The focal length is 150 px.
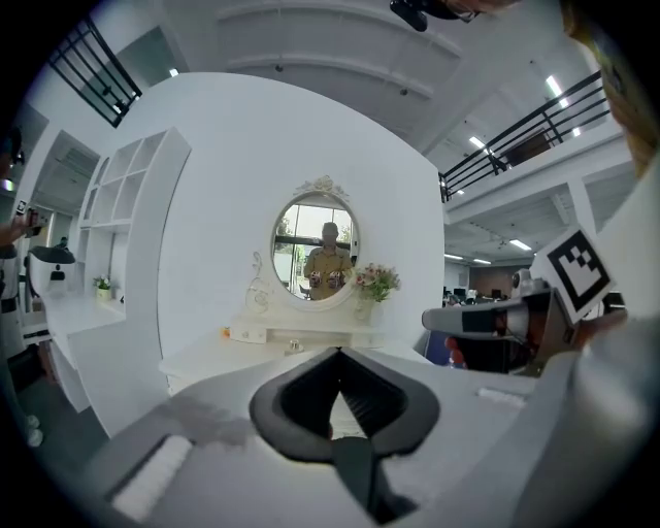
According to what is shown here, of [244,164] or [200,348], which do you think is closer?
[200,348]

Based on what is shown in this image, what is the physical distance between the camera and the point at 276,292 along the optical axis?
0.730 m

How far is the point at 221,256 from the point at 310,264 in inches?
18.82

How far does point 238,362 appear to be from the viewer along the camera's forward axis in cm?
44.7

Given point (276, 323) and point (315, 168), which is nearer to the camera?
point (276, 323)

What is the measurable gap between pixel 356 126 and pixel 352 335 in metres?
1.315

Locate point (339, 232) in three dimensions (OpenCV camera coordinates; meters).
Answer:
(0.040, -0.174, 0.809)

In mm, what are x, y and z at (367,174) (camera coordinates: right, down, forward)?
(211, -542, 841)

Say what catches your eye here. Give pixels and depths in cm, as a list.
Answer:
- small container (293, 348): 46.8 cm
- table (223, 360): 43.4 cm

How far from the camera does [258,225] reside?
2.412 feet

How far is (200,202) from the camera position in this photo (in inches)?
28.29

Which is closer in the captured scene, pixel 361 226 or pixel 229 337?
pixel 229 337

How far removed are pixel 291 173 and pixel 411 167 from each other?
2.711ft

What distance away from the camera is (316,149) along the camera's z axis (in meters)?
0.806

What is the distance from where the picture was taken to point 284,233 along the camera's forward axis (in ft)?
2.519

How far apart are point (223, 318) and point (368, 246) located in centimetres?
85.6

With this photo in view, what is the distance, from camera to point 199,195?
72.0 cm

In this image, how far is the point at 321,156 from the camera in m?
0.804
